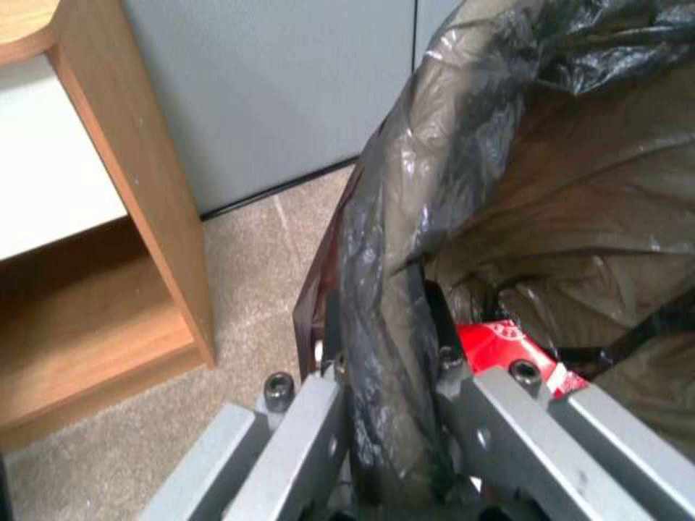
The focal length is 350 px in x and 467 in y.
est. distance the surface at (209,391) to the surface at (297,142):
447 millimeters
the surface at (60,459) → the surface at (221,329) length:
285 millimeters
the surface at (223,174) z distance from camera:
799 millimeters
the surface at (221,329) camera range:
675 millimeters
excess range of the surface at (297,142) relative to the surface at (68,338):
220 millimeters
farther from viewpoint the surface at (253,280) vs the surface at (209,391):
The surface at (253,280)
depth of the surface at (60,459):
566 millimeters
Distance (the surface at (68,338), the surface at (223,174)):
372 millimeters
